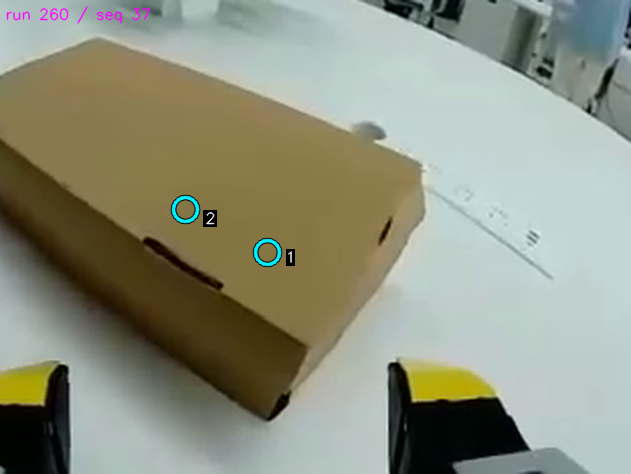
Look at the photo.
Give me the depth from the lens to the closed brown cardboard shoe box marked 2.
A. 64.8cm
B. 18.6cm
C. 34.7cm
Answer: B
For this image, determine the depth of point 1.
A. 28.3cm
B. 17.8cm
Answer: B
